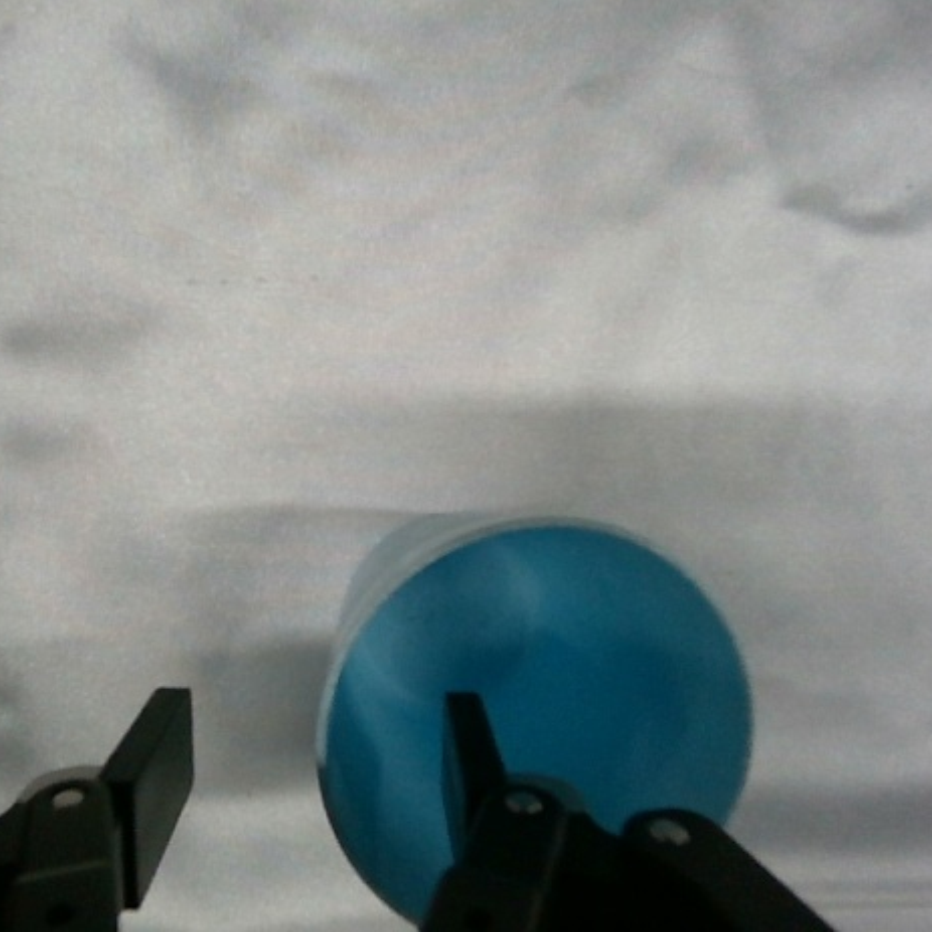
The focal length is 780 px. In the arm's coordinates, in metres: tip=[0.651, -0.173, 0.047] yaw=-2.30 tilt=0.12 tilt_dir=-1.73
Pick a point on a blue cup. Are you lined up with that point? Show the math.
Blue cup: at (602, 661)
Where the gripper would land: (315, 752)
Gap right in the picture ≈ 0.067 m
Gap up in the picture ≈ 0.014 m
Picture right, in the arm's axes = (cos(yaw), sin(yaw)) = (cos(-2.30), sin(-2.30)) = (-0.666, -0.746)
Picture up, in the arm's axes = (-sin(yaw), cos(yaw)) = (0.746, -0.666)
Move = gap right * picture right + gap up * picture up = 0.067 * (-0.666, -0.746) + 0.014 * (0.746, -0.666) = (-0.034, -0.059) m
New position = tip + move = (0.651, -0.173) + (-0.034, -0.059) = (0.617, -0.232) m
Distance to move = sqrt((-0.034)^2 + (-0.059)^2) = 0.068 m
Lined up (within 0.02 m)? 0.068 >= 0.02, so no
